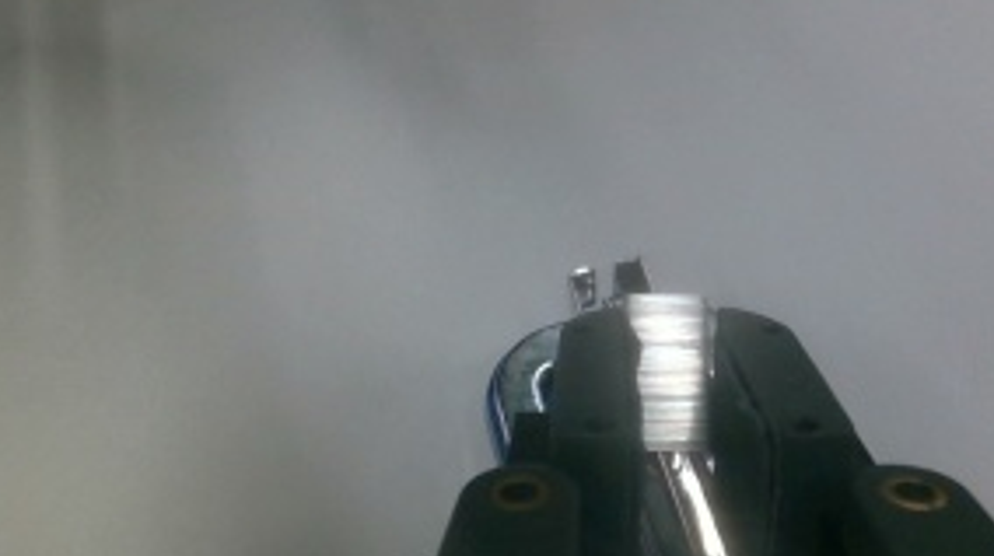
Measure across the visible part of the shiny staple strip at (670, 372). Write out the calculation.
Actual span ≈ 2.0 cm
Opposite edges: (670, 295), (670, 449)
Apparent span = 449 - 295 = 154 px
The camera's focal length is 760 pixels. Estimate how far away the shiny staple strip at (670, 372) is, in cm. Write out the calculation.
Depth = focal length * actual span / apparent span = 760 * 2.0 / 154 = 9.9 cm
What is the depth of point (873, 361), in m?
0.178
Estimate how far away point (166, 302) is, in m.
0.190
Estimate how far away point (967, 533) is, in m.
0.062
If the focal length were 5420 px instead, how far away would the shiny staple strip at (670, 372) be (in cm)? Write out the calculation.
Depth = focal length * actual span / apparent span = 5420 * 2.0 / 154 = 70.4 cm
